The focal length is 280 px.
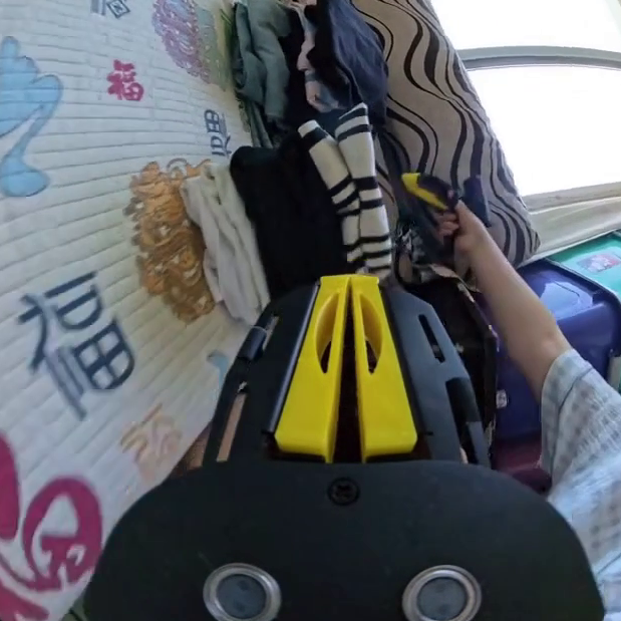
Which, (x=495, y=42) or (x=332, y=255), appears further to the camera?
(x=495, y=42)

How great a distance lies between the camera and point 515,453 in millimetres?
534

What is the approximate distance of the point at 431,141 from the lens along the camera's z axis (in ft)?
1.906

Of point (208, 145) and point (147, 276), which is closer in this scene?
point (147, 276)

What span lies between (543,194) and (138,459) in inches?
55.38

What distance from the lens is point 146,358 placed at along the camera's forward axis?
20.6 cm

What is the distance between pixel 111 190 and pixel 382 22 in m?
0.817

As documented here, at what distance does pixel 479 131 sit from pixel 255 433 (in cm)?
82.9

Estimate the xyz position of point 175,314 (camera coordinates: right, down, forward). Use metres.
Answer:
(-0.122, 0.006, 0.241)

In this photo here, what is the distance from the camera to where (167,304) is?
232mm

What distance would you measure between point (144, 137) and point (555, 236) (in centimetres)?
104.1

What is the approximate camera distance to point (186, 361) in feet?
0.804

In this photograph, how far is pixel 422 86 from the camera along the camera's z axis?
1.748 ft

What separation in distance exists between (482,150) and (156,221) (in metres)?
0.757

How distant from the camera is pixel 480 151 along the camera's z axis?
1.863 feet

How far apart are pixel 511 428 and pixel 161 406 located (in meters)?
0.666

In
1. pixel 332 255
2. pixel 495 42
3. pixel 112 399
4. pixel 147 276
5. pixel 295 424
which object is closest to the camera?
pixel 295 424

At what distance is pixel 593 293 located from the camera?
1.398 feet

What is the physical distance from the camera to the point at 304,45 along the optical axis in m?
0.349

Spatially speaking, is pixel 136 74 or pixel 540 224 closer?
pixel 136 74

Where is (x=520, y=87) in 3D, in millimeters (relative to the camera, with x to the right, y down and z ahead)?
(880, -935, 725)

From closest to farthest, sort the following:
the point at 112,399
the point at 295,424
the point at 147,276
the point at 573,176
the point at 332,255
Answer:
the point at 295,424
the point at 112,399
the point at 147,276
the point at 332,255
the point at 573,176

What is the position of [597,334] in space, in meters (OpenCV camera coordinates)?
(0.587, 0.077, 0.389)
